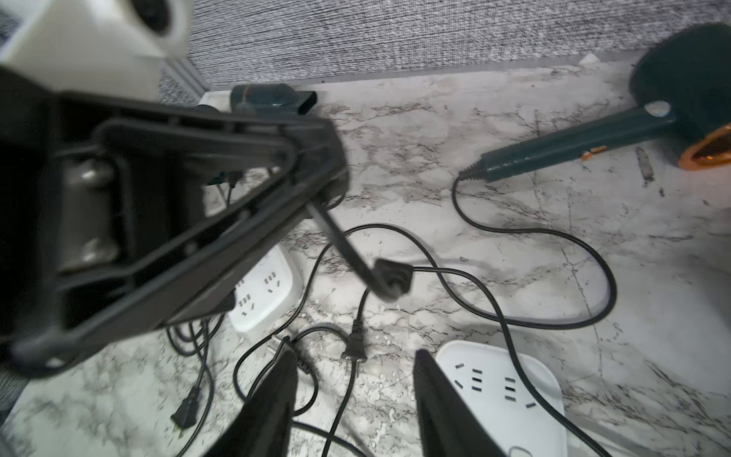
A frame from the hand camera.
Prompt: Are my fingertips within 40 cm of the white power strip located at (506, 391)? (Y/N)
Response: Y

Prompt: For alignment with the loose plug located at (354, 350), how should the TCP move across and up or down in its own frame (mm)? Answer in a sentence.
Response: To line the gripper up with the loose plug located at (354, 350) in its own frame, it should move 3 mm left and 154 mm down.

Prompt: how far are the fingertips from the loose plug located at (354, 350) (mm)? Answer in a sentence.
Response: The distance separating the loose plug located at (354, 350) from the fingertips is 201 mm.

